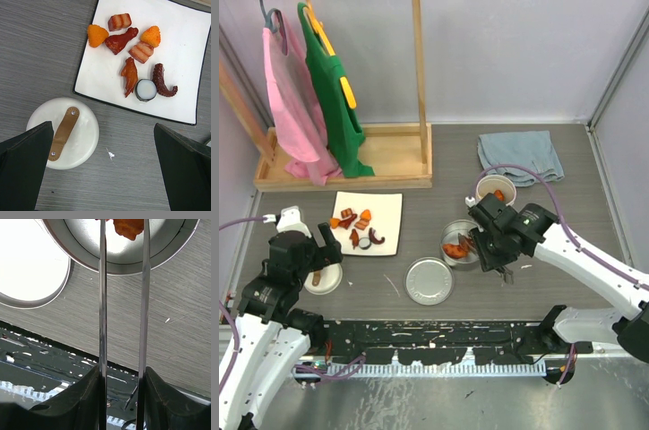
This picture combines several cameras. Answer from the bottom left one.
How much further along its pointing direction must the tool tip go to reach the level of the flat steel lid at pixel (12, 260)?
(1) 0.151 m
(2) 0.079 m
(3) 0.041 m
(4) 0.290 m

(1)

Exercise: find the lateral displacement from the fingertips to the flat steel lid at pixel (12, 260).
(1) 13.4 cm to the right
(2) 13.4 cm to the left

(2)

